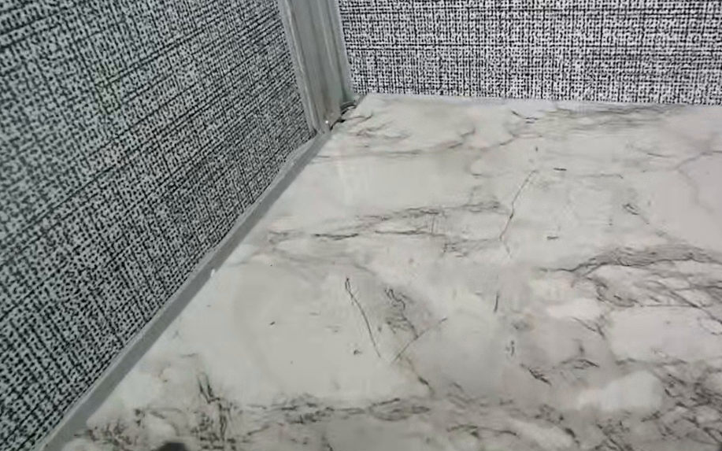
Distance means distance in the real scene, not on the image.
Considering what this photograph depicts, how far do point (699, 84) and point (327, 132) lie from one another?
32.4 centimetres

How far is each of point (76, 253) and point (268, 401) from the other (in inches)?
6.47

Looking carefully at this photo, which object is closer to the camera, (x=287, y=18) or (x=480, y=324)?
(x=480, y=324)

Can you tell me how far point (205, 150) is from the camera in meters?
0.433

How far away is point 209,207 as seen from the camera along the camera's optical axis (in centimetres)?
44.3

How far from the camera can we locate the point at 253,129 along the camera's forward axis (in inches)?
18.88

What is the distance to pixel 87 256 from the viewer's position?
1.165 ft

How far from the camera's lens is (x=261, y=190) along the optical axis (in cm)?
49.7

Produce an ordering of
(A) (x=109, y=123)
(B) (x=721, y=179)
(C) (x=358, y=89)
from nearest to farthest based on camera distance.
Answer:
(B) (x=721, y=179), (A) (x=109, y=123), (C) (x=358, y=89)

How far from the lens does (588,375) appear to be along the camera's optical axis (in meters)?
0.235

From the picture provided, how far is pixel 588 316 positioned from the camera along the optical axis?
0.258 meters

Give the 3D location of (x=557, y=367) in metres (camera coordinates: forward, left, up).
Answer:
(0.241, -0.092, -0.061)

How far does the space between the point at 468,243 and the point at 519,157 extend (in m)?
0.092

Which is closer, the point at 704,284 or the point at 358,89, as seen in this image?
the point at 704,284

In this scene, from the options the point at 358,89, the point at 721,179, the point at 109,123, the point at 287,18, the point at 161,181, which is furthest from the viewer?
the point at 358,89

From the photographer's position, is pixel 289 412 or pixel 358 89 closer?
pixel 289 412

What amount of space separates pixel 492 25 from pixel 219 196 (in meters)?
0.277

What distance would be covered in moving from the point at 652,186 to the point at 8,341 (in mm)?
380

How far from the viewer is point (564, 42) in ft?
1.448

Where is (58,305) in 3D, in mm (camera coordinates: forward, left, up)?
(342, 171, -41)

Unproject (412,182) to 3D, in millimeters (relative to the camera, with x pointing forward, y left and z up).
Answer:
(372, -39, 29)

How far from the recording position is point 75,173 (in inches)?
13.47

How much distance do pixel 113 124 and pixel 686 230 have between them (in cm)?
35.7
